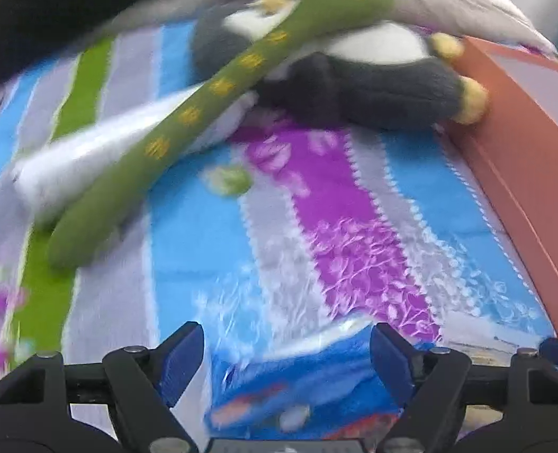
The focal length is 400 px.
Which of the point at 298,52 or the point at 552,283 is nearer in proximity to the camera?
the point at 552,283

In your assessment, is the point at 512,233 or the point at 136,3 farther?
the point at 136,3

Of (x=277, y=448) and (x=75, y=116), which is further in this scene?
(x=75, y=116)

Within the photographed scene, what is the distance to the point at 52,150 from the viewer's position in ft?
0.906

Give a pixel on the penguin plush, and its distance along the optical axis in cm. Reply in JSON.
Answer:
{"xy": [372, 75], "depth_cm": 35.2}

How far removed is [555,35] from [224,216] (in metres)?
2.556

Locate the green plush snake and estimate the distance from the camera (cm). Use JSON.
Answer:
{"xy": [204, 107], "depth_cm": 30.3}

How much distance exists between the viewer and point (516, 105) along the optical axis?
0.320m

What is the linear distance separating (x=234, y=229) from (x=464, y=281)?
0.188 metres

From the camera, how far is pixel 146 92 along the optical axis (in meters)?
0.406

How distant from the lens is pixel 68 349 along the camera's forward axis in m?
0.215

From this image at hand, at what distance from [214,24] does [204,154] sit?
147mm

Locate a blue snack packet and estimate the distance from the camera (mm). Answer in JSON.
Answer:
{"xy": [299, 388], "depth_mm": 173}

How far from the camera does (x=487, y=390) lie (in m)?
0.082

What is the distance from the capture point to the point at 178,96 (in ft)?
1.064

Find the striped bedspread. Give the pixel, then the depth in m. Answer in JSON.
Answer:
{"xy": [204, 266], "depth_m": 0.280}

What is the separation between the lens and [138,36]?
0.476 m

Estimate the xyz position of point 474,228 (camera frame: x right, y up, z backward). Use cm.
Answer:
(18.1, -0.1, -33.7)

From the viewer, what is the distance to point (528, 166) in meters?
0.313

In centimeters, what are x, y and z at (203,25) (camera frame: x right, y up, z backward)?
(-8.2, 21.7, -38.4)

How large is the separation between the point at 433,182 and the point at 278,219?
17.4 cm
